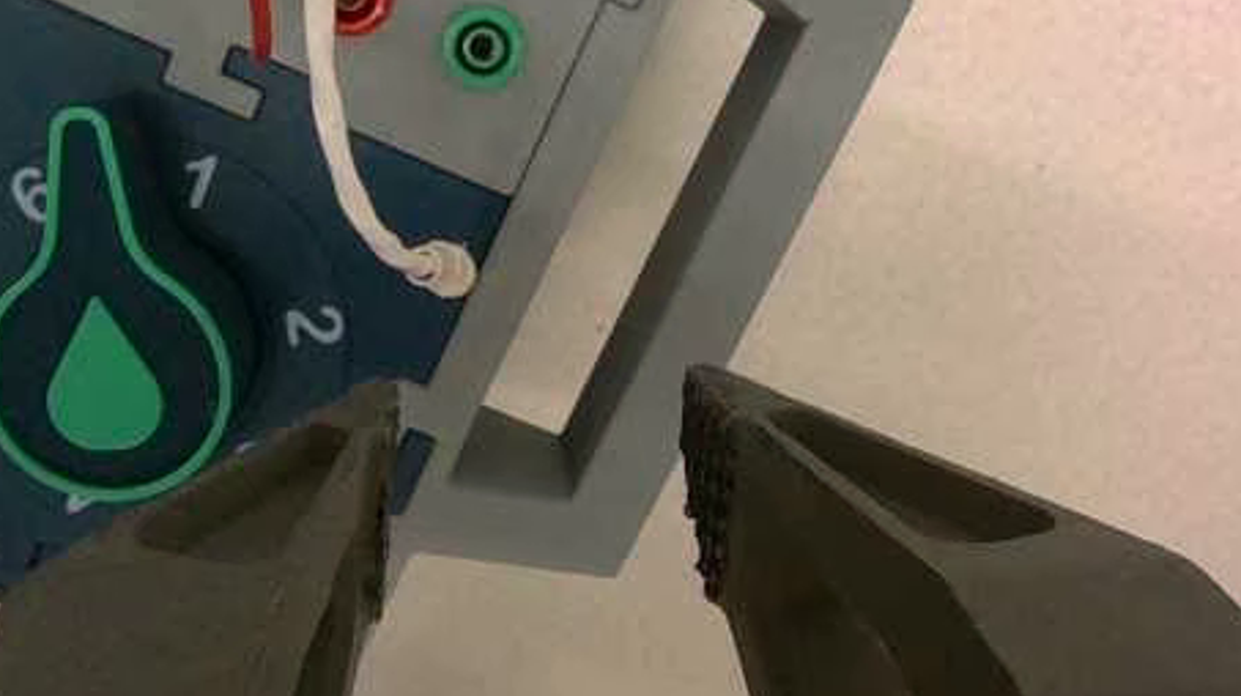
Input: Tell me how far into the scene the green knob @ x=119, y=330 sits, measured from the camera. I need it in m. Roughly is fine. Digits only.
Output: 0.18
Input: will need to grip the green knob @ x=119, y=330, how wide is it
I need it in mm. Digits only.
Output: 38
